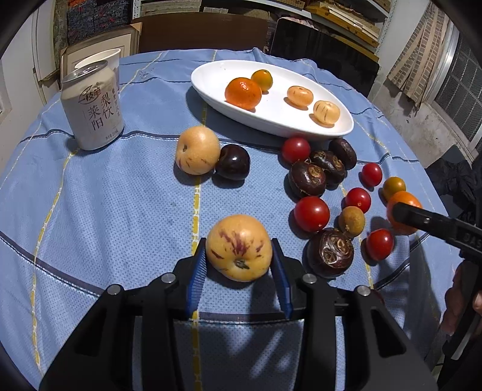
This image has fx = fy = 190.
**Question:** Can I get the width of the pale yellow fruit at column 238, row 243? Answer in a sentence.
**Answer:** The pale yellow fruit at column 238, row 243 is approximately 3.6 centimetres in width.

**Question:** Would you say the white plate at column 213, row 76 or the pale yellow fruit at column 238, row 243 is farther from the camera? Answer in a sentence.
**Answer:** Seen from the camera, of the white plate at column 213, row 76 and the pale yellow fruit at column 238, row 243 the further one is the white plate.

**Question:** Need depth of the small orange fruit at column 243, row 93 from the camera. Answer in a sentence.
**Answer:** From the lens, the small orange fruit at column 243, row 93 is about 19.0 centimetres away.

